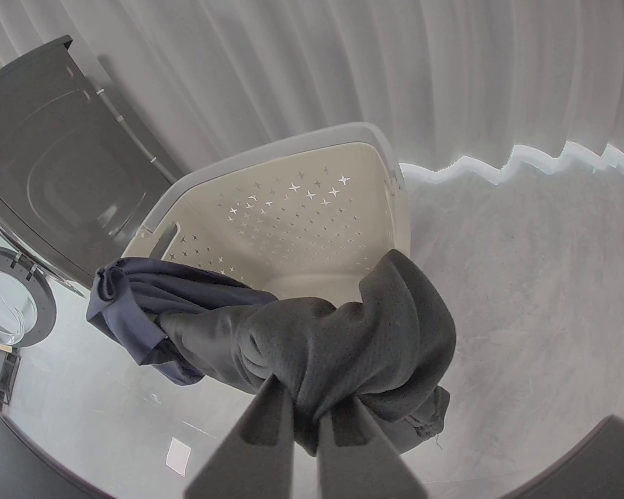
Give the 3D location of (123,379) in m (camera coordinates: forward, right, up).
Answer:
(0.555, -0.659, -0.467)

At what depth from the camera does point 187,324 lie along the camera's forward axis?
18.3 cm

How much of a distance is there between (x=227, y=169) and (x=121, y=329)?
272 mm

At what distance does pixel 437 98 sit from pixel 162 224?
0.674 meters

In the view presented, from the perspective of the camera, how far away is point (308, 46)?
40.6cm

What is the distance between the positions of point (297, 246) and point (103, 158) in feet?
1.744

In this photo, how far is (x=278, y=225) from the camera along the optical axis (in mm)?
423

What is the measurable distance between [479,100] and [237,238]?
70.8 centimetres

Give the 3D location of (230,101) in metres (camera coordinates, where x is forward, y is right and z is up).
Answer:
(0.546, -0.235, 0.432)

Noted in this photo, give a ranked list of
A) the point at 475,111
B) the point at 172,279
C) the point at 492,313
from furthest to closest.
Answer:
the point at 475,111 → the point at 492,313 → the point at 172,279

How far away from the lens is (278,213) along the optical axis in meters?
0.397

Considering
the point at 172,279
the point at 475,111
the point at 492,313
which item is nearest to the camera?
the point at 172,279

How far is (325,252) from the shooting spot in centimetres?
47.4

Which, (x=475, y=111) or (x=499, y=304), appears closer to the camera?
(x=499, y=304)

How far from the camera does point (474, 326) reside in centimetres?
36.9

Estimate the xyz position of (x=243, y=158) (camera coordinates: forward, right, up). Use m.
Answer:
(0.315, -0.104, 0.140)

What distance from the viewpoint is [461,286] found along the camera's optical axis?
1.394 feet

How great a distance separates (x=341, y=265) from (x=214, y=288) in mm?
278

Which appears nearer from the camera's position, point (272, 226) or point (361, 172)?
point (361, 172)

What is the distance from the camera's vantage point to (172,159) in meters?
0.641

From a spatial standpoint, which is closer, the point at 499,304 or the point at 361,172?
the point at 361,172

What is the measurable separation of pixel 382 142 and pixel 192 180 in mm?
322

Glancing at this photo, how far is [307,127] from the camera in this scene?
55.5 cm
